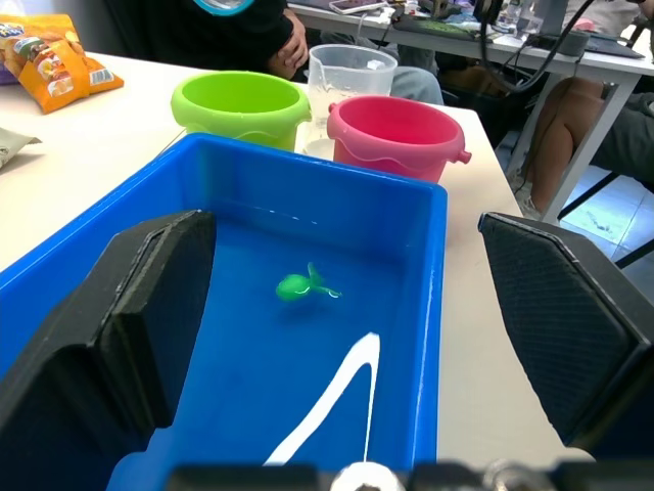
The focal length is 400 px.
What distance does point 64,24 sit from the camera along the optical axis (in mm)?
544

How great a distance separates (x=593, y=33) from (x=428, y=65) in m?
0.494

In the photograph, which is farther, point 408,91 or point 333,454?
point 408,91

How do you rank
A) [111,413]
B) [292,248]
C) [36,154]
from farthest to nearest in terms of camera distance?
1. [36,154]
2. [292,248]
3. [111,413]

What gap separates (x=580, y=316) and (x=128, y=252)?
0.248 ft

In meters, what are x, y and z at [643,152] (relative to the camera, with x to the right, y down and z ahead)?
(0.979, -0.275, 1.214)

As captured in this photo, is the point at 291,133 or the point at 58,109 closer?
the point at 291,133

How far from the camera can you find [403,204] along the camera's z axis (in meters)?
0.285

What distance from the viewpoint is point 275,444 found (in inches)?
7.62

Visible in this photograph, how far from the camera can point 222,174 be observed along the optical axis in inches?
12.29

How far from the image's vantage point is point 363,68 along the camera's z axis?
1.566 feet

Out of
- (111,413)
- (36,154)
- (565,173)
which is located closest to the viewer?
(111,413)

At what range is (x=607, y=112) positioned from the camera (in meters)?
1.115

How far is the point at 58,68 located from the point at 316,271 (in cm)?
45.5

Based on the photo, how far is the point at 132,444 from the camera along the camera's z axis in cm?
6.6

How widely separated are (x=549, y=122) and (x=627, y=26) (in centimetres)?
32.8

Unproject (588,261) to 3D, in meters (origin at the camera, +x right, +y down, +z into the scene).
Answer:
(0.045, 0.003, 0.067)

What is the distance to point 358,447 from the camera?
19.6 centimetres

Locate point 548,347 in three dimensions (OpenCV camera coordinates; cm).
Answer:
(4.0, 1.9, 7.2)

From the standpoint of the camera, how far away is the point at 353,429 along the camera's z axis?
20.3 cm

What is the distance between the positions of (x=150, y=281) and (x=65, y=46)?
1.978ft

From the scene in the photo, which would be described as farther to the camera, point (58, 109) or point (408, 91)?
point (408, 91)

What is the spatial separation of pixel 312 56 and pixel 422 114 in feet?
0.468
